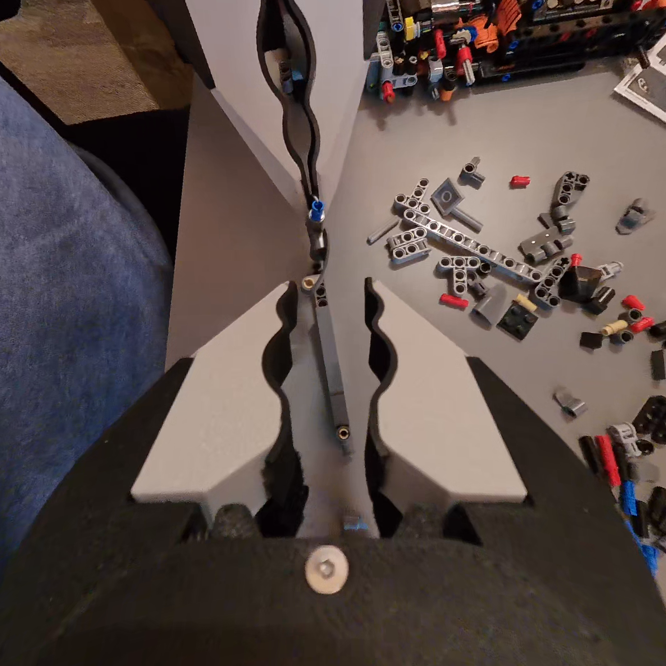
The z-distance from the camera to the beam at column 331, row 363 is 20.0 cm.
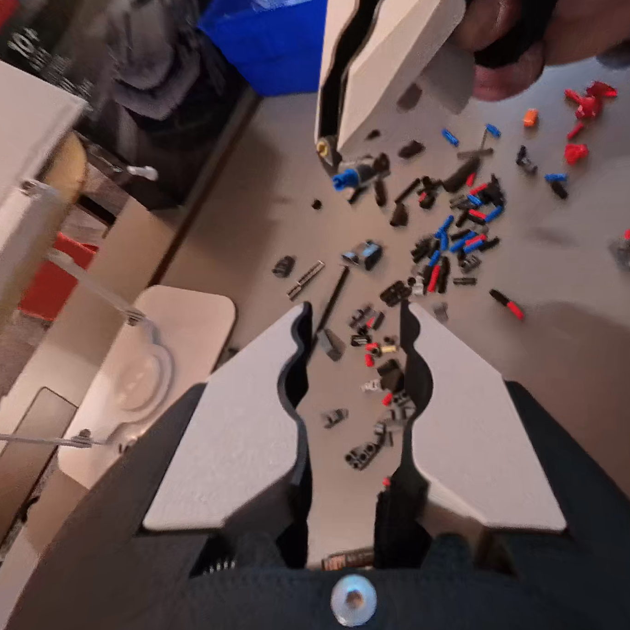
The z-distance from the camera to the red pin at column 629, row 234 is 23.3 cm.
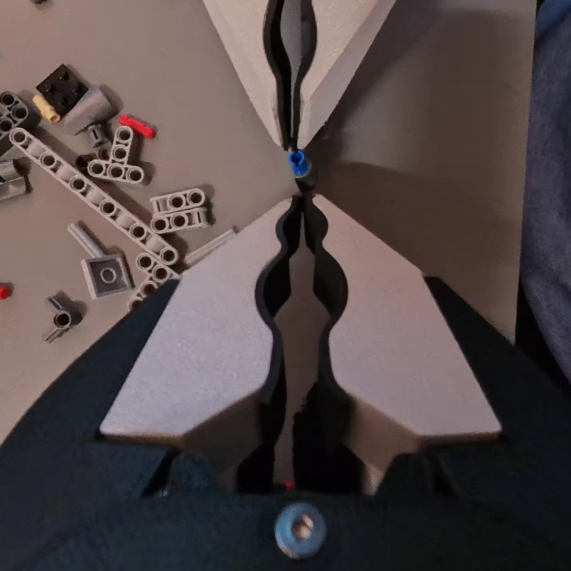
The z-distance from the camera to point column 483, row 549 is 5.0 cm.
